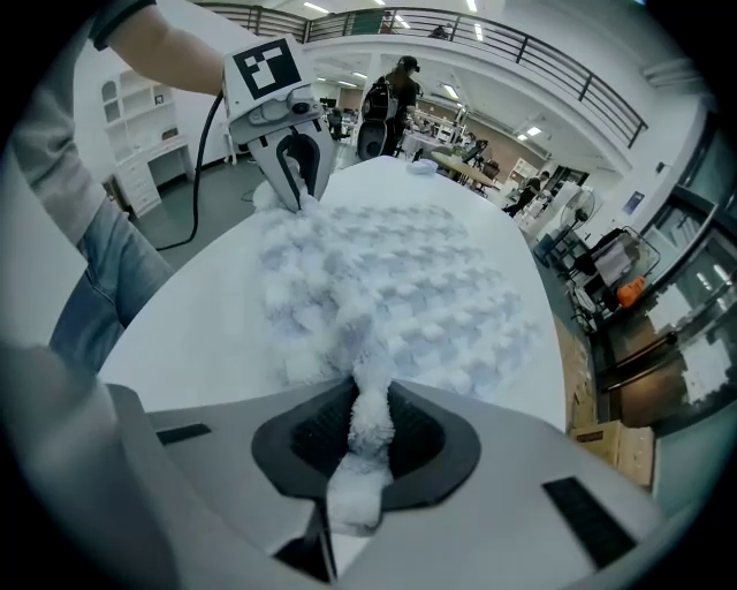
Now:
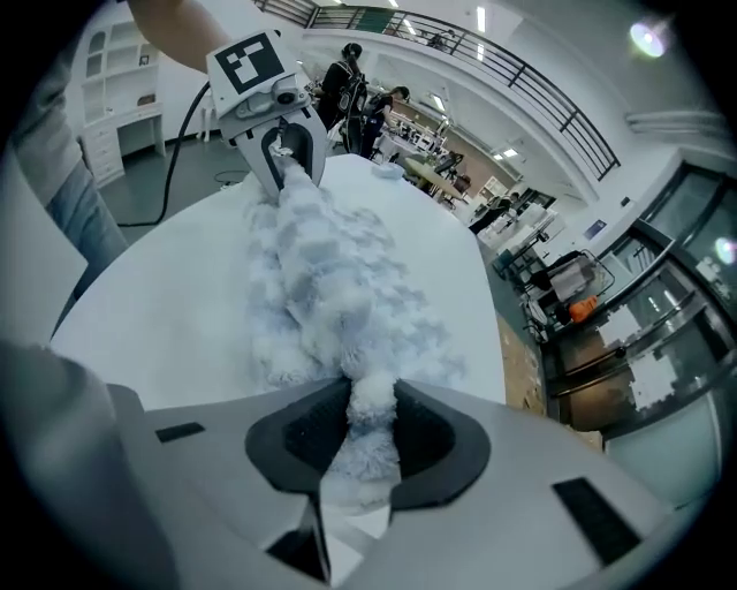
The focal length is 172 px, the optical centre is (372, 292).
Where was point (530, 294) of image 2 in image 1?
[575, 280]
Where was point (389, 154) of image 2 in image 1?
[413, 151]
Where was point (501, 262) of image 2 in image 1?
[542, 248]
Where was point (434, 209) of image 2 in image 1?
[472, 199]
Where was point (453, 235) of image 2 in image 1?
[494, 223]
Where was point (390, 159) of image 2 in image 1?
[415, 155]
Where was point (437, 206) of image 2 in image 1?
[473, 196]
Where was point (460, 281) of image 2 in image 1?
[509, 267]
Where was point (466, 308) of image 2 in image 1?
[519, 292]
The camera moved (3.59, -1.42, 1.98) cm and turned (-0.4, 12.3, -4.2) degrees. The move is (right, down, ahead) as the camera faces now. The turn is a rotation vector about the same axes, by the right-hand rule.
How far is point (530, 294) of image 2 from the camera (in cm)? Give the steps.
In image 1: (575, 280)
Lens distortion: too large to triangulate
Estimated depth ~ 270.3 cm
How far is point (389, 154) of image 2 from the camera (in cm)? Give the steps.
In image 1: (413, 151)
Lens distortion: too large to triangulate
Estimated depth ~ 200.9 cm
